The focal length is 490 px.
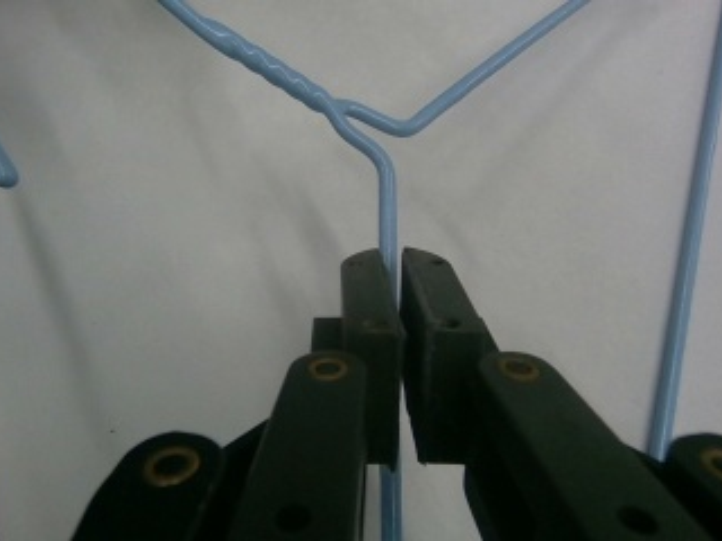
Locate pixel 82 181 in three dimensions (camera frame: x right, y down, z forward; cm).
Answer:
(-9.6, -3.1, 16.5)

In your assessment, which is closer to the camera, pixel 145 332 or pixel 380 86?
pixel 145 332

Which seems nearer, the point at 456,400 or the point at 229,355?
the point at 456,400

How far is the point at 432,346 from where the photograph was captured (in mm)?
75

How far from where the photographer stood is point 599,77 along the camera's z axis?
0.606 feet

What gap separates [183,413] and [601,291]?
13.0 cm

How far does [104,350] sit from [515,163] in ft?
0.48

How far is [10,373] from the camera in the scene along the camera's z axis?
141 mm

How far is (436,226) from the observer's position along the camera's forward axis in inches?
6.33

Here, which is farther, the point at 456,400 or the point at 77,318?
the point at 77,318

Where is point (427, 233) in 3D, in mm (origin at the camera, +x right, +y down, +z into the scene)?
(21, -12, 160)

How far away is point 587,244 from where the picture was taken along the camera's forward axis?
0.16m

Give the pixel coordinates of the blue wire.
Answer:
(386, 192)

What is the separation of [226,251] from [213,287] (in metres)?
0.01

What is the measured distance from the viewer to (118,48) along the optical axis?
187 mm

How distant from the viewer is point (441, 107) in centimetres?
17.9

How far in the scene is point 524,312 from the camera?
15.1 centimetres

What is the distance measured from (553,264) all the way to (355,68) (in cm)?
10.2
